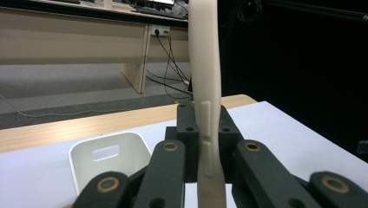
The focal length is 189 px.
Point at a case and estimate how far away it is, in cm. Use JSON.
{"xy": [205, 87], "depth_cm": 8.1}
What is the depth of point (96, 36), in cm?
139.1
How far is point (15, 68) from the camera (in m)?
1.80
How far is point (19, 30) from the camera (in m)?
1.16
